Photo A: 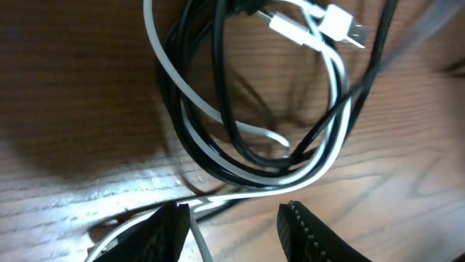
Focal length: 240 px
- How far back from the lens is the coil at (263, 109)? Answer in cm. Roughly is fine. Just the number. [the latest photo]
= 13
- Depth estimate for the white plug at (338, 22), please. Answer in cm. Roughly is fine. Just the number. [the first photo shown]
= 13
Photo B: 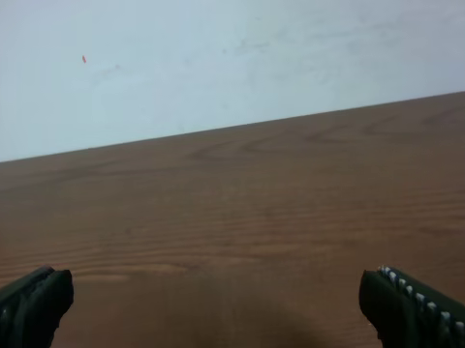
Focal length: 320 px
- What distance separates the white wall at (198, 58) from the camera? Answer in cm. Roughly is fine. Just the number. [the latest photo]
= 53
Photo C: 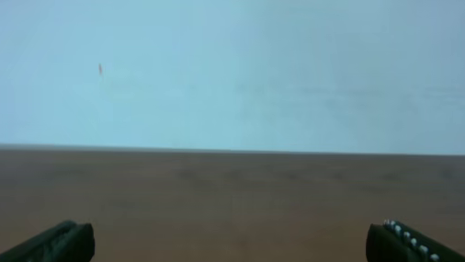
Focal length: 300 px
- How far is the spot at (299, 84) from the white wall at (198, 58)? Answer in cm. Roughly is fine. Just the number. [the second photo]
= 19
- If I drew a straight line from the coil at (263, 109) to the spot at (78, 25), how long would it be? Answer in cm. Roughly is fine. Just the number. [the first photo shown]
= 9
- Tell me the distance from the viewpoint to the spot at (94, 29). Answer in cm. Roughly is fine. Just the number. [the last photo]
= 53
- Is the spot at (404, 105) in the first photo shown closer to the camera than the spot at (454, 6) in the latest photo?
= yes
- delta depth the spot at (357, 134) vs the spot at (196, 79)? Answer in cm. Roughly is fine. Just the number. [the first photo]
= 7
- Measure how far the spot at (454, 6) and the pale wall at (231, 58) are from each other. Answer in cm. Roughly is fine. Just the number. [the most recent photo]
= 45
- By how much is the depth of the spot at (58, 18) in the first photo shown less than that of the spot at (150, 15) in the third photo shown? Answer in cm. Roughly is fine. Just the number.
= 44
